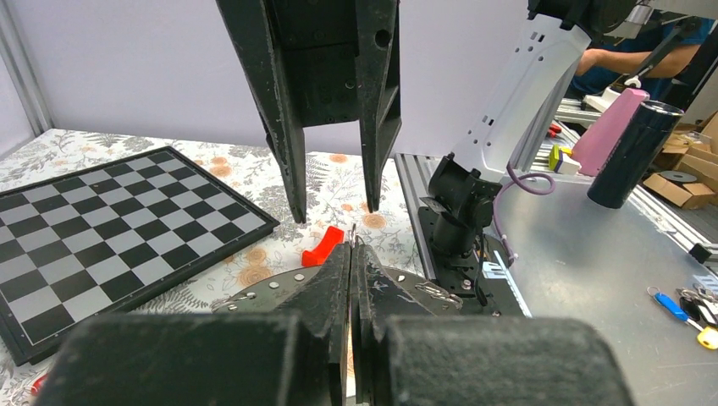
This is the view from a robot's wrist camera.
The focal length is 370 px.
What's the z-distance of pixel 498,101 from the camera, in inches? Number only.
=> 17
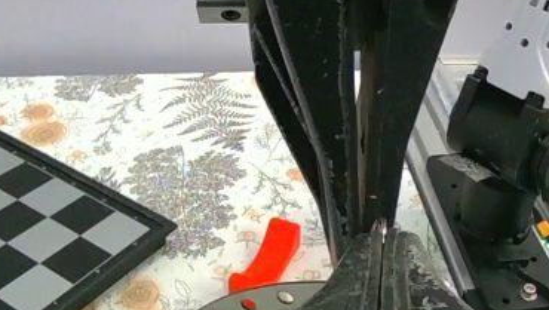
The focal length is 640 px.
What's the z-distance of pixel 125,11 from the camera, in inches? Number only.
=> 30
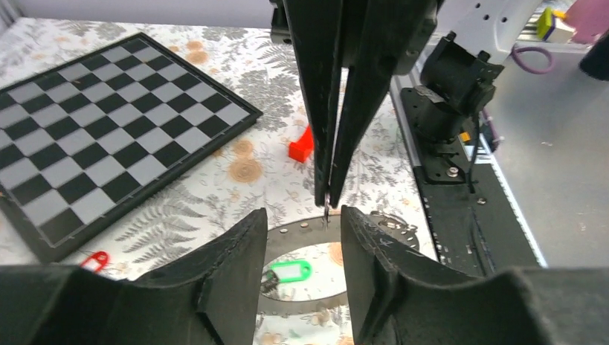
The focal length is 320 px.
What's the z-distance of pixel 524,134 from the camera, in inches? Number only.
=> 20
